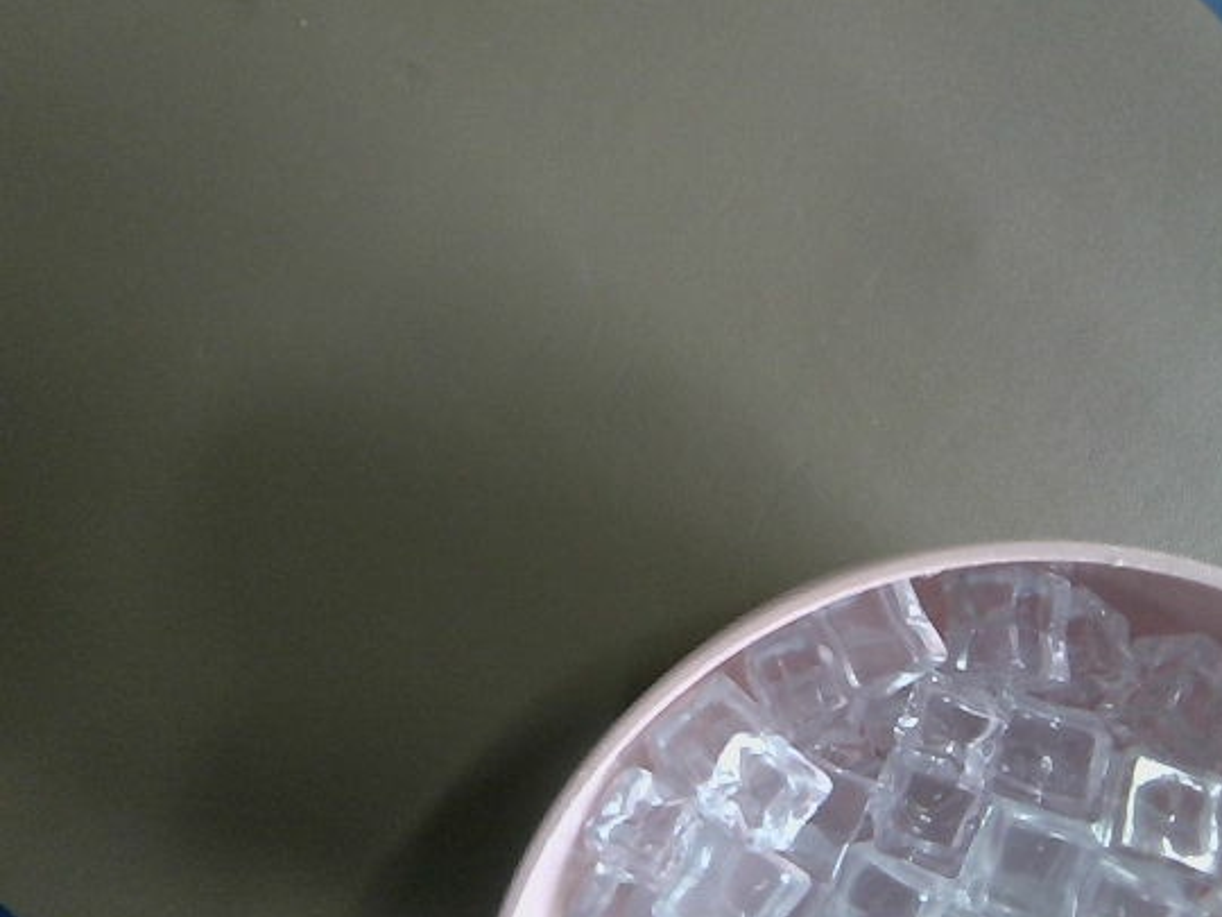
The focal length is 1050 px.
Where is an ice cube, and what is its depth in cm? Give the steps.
Location: (1189, 703)
Endpoints: (1151, 748), (1212, 639)
Size in pixels = √((1212 - 1151)² + (748 - 639)²) = 125 px
Real size ≈ 2.7 cm
Distance = focal length · real size / size in pixels = 1050 · 2.7 / 125 = 22.7 cm
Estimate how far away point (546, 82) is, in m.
0.268
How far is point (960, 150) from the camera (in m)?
0.271
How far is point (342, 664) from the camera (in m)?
0.281
